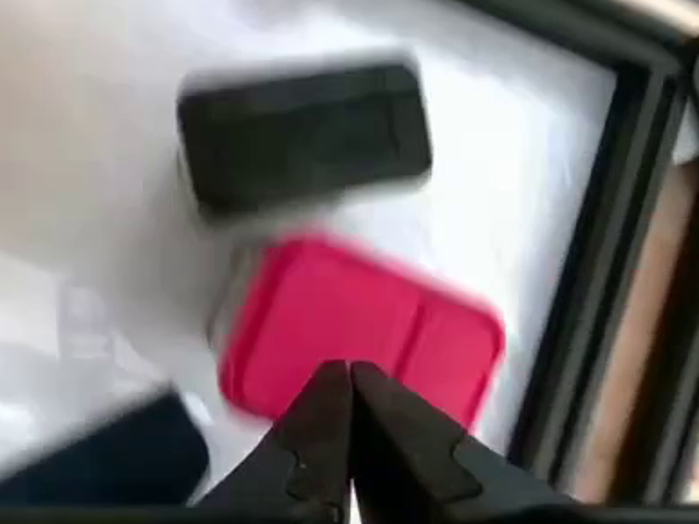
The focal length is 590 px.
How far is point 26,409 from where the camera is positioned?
7.71 inches

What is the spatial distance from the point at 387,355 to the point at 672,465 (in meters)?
0.190

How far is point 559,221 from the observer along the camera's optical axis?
0.259 metres

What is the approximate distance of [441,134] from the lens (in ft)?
0.794

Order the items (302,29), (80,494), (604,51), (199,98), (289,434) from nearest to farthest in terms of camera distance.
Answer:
(289,434) < (199,98) < (80,494) < (302,29) < (604,51)

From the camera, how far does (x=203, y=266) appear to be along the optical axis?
8.42 inches

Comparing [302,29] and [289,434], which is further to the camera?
[302,29]

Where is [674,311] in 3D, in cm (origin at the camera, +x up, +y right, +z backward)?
(-2.2, 14.3, -27.3)

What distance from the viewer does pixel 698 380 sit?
0.884 feet

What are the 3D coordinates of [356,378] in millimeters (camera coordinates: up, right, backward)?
(-19, 1, -95)

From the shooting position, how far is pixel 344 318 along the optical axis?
14.3cm

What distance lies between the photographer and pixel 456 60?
0.797 ft

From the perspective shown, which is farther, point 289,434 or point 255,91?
point 255,91

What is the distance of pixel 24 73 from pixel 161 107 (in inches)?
1.86

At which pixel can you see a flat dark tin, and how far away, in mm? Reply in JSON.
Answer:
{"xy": [304, 131], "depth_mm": 138}

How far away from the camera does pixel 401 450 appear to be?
0.231ft

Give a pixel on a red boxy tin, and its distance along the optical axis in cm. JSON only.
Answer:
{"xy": [360, 329], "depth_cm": 14.4}

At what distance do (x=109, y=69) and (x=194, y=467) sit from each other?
5.77 inches

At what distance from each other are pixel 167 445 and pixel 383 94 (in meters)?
0.145
